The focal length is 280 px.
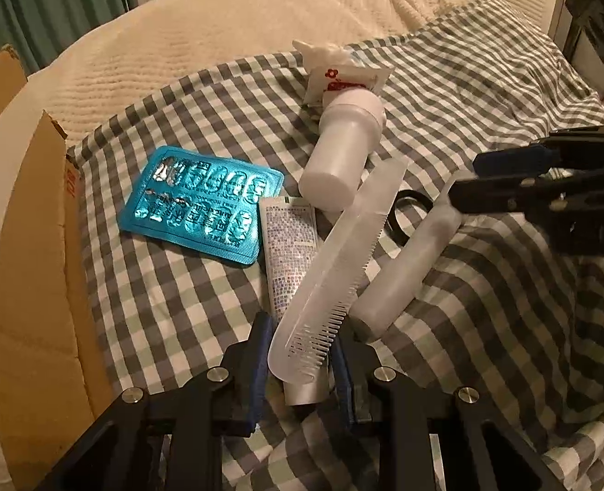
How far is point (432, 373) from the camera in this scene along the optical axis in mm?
94

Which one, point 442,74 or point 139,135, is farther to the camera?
point 442,74

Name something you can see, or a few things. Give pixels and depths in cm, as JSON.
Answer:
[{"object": "white cylinder bottle", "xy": [406, 270], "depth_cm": 12.4}, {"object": "checked cloth", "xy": [170, 284], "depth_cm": 14.0}, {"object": "frosted plastic comb", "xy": [336, 266], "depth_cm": 11.5}, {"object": "printed tube", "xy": [289, 248], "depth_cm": 13.0}]

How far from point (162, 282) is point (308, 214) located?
8.6cm

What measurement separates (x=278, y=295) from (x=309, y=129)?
12.9 centimetres

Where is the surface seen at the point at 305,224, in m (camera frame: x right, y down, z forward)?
(0.002, -0.010, 0.137)

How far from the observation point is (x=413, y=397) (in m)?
0.06

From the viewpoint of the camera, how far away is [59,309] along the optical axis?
0.324 ft

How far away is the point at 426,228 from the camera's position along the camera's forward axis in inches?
5.31

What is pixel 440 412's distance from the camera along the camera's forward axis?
0.196 ft

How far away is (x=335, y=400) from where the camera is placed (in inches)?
3.84

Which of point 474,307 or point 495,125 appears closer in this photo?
point 474,307

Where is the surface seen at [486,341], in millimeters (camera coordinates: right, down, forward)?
(79, 40, 98)

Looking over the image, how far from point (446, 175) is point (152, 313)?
19.2cm

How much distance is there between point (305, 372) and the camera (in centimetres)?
9.5

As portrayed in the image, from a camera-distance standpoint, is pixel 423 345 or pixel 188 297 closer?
pixel 423 345

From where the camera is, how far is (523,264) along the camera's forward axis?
110mm

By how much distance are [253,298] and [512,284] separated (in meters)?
0.13
